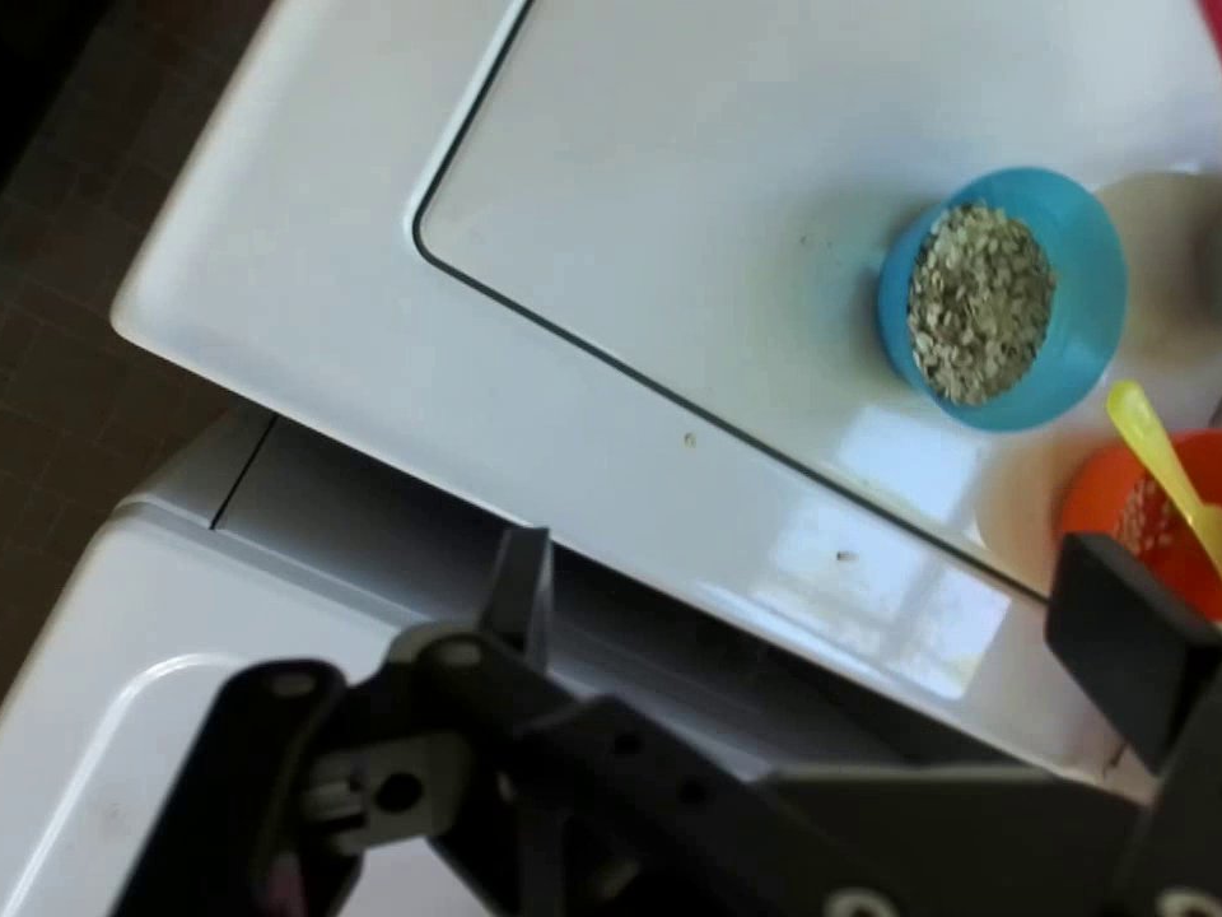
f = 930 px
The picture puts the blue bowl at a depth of 456mm.
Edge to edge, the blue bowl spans 126mm.
